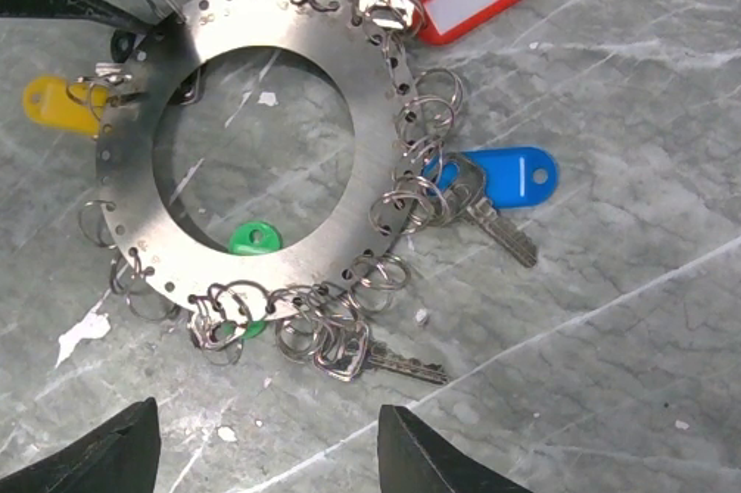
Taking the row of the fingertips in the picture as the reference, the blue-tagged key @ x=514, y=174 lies above it.
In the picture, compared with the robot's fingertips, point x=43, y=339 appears higher.
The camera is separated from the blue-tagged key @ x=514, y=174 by 23.6 centimeters.
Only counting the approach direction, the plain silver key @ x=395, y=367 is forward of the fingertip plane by 7.2 centimeters.
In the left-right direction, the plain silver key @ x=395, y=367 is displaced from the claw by 4.5 centimeters to the right.
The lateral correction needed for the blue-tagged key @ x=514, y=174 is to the right.
